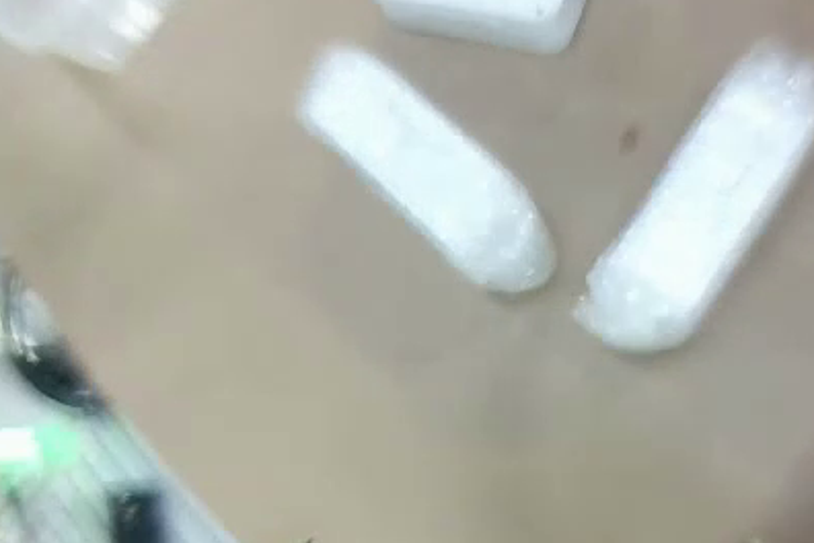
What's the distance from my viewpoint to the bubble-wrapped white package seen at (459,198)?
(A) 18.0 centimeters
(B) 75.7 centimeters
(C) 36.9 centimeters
C
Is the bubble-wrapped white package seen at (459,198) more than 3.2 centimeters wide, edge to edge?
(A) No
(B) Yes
B
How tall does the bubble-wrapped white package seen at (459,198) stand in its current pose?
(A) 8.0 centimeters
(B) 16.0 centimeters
A
